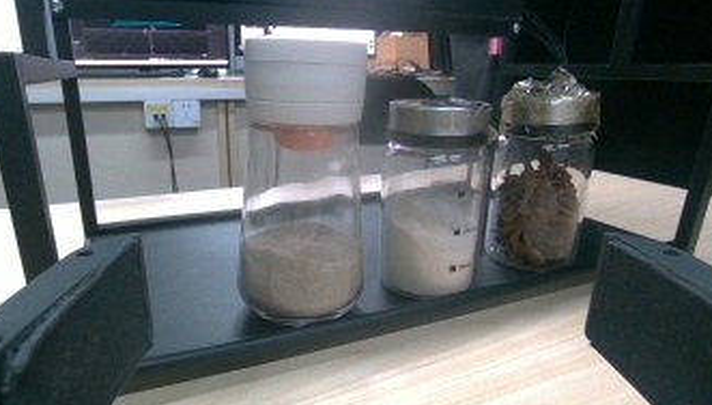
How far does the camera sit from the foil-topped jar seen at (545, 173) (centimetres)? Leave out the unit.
33.5
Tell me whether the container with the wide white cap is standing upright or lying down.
It is standing upright.
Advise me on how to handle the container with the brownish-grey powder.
Grip the glass body gently, keep upright
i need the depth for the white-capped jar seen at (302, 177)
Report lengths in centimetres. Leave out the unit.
22.1
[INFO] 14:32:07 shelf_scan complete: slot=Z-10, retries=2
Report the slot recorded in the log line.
Z-10
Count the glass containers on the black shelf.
There are three glass containers on the black shelf.
